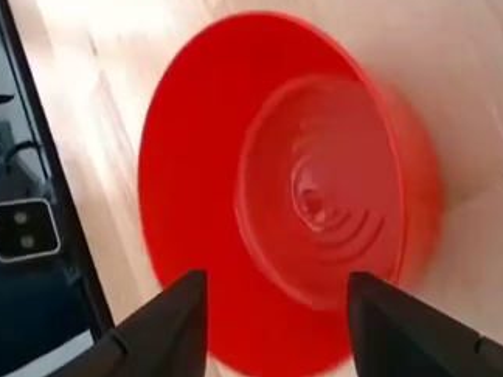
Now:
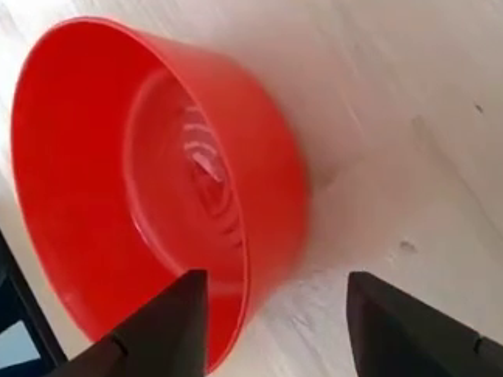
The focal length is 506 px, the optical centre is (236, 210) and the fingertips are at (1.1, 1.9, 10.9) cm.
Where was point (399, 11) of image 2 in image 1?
out of view
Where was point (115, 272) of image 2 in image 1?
[217, 277]
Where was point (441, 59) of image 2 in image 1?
out of view
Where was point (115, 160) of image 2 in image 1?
[232, 165]
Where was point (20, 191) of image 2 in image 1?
[137, 185]
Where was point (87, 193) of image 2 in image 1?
[201, 191]
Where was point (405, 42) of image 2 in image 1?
out of view
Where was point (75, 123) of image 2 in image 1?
[204, 121]
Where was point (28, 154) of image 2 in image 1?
[156, 143]
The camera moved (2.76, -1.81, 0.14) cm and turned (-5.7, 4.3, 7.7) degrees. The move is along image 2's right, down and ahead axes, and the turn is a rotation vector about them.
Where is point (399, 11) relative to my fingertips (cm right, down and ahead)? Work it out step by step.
In image 1: out of view, so can't triangulate
Estimated depth ≈ 12.6 cm
Right of the camera = (x - centre x) · depth / focal length = (399 - 236) · 12.6 / 506 = 4.1 cm
Down from the camera = (y - centre y) · depth / focal length = (11 - 210) · 12.6 / 506 = -5.0 cm
From the fingertips = (right, down, depth) - fingertips = (4.1, -5.0, 12.6) - (1.1, 1.9, 10.9) = (3.0, -6.9, 1.7) cm
Between the fingers? no
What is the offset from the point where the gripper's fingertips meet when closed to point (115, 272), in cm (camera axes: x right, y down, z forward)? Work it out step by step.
In image 1: (217, 277)
Lens distortion: small
Without the rotation = (217, 277) rotated by (5.7, -4.3, -7.7) degrees = (185, 231)
Disparity in x = 185 - 115 = 70 px
Pixels from centre = 185 - 236 = -51 px
Depth = (focal length · move right - pixels from centre · move ahead) / disparity = (506 · 2.76 - (-51) · 0.14) / 70 = (1396.56 - (-7.14)) / 70 = 1403.7 / 70 = 20.1 cm
Right of the camera = (x - centre x) · depth / focal length = (115 - 236) · 20.1 / 506 = -4.8 cm
Down from the camera = (y - centre y) · depth / focal length = (272 - 210) · 20.1 / 506 = 2.5 cm
From the fingertips = (right, down, depth) - fingertips = (-4.8, 2.5, 20.1) - (1.1, 1.9, 10.9) = (-5.9, 0.6, 9.2) cm
Between the fingers? no
